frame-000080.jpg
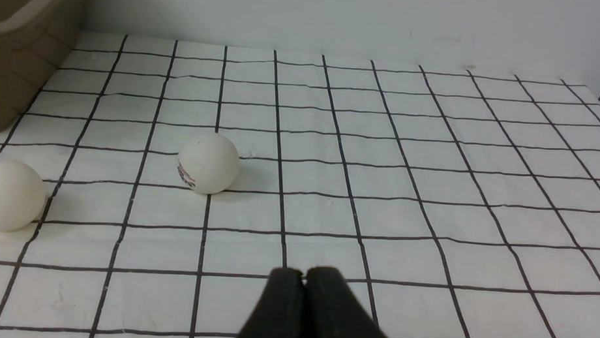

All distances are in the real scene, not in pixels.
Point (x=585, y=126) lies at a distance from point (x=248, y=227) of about 13 inches.
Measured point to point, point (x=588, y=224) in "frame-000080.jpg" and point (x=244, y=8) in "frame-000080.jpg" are 14 inches apart.
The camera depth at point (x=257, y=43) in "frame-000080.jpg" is 23 inches.
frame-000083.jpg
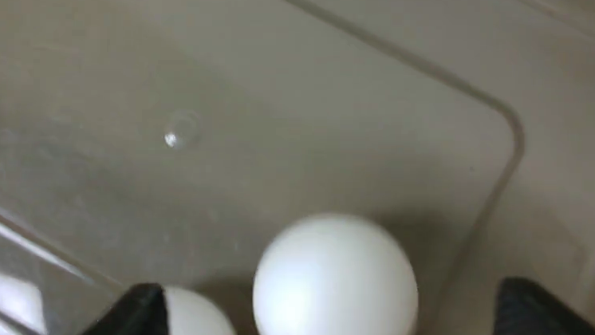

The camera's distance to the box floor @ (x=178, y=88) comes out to 8 inches.
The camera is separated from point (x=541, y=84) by 8 inches.
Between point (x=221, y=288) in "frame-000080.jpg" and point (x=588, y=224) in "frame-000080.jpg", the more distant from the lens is point (x=588, y=224) in "frame-000080.jpg".
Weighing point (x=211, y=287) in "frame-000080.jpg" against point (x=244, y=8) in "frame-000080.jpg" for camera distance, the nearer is point (x=211, y=287) in "frame-000080.jpg".
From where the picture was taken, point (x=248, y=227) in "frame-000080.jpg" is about 14 inches away.
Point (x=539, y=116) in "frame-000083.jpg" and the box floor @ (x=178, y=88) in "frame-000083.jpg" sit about 4 inches from each other.
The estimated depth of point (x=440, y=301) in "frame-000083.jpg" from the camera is 8 inches.
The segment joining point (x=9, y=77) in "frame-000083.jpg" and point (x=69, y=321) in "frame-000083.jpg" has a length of 3 inches.
